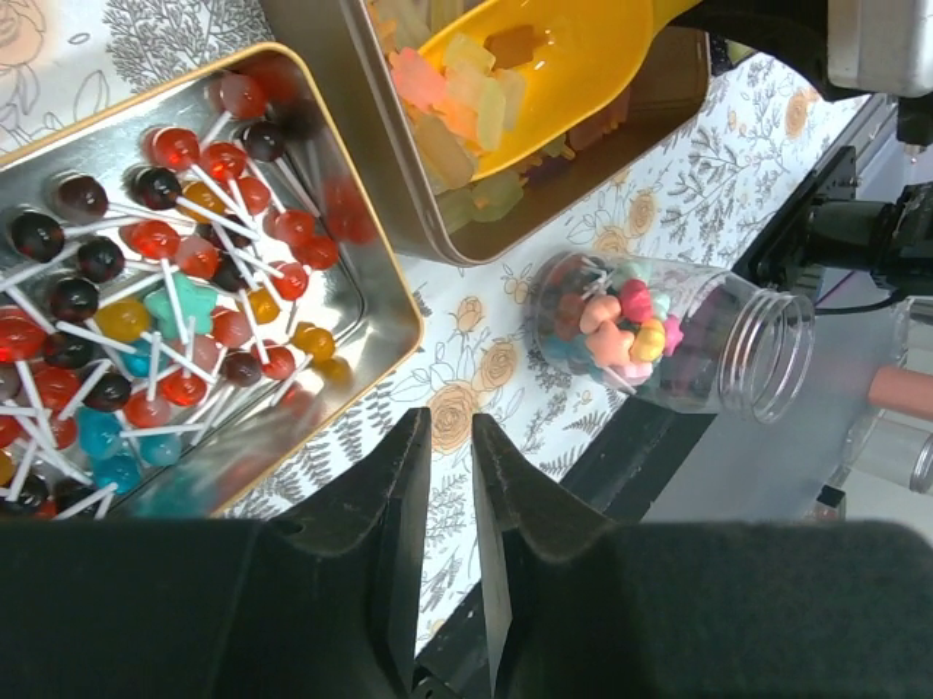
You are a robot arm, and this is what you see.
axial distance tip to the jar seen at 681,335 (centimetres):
10.0
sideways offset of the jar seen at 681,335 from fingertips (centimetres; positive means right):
10.9
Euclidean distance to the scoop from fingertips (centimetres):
18.5
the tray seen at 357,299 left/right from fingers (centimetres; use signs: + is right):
-4.2
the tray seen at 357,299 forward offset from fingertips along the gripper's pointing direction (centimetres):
9.9
